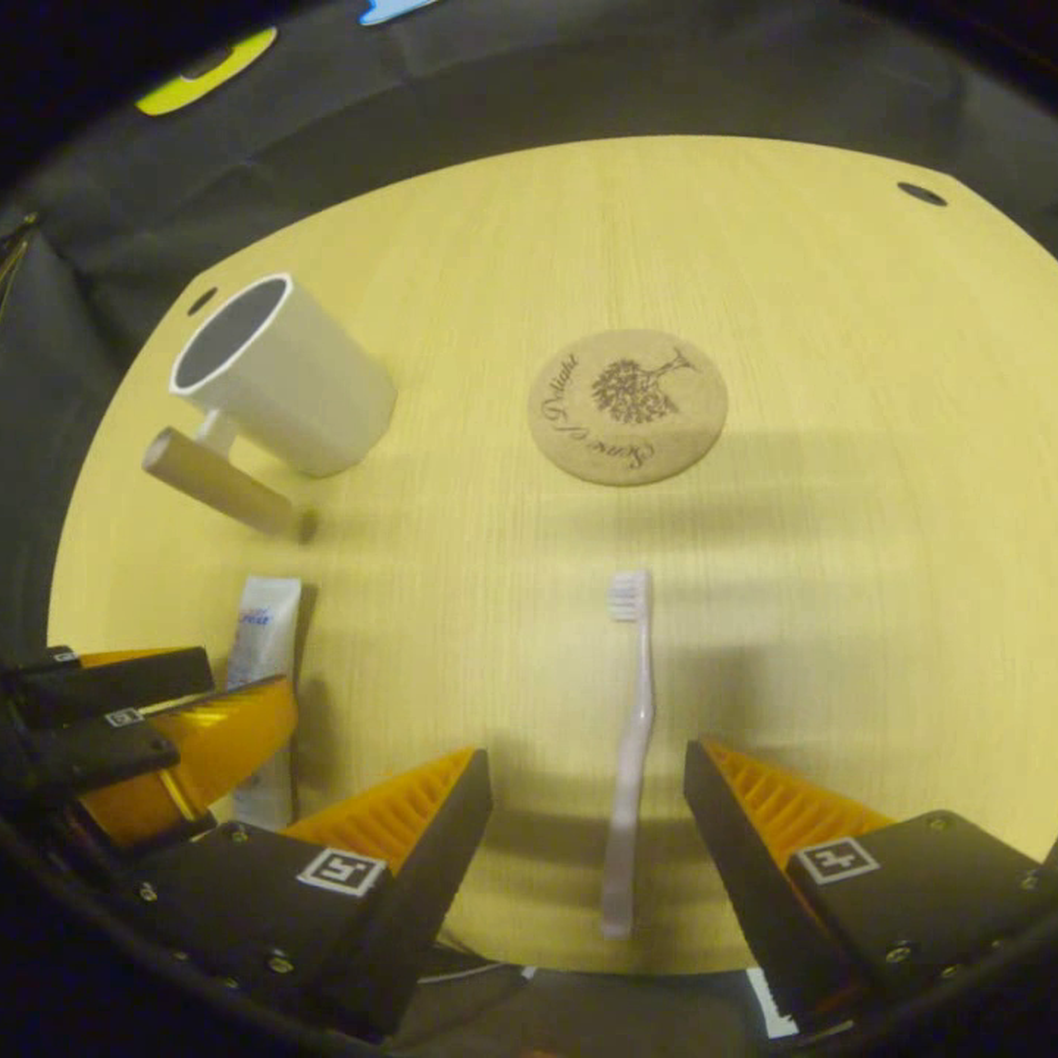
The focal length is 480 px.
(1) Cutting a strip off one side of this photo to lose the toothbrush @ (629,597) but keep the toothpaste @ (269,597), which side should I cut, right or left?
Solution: right
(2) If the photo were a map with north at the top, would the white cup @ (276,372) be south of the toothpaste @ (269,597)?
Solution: no
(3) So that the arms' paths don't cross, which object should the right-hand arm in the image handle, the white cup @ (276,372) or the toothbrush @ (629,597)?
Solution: the toothbrush
